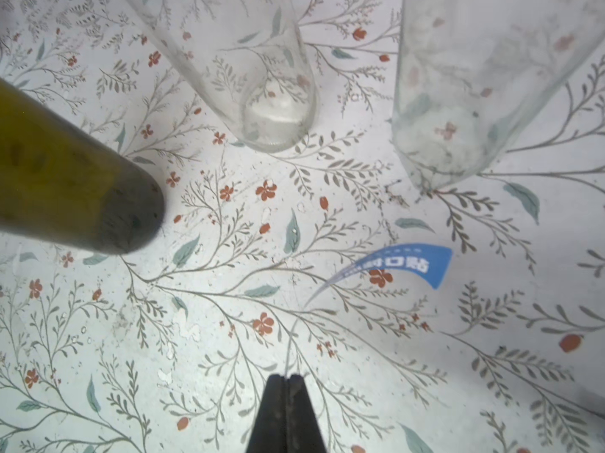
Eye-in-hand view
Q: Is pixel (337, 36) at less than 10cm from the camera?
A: No
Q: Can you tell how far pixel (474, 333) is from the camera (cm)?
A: 17.5cm
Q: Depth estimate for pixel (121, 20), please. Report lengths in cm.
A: 32.3cm
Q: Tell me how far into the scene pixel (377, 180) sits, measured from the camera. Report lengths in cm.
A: 20.9cm
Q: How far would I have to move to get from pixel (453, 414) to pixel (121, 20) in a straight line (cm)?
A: 46.9cm
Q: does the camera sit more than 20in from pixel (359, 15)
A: No
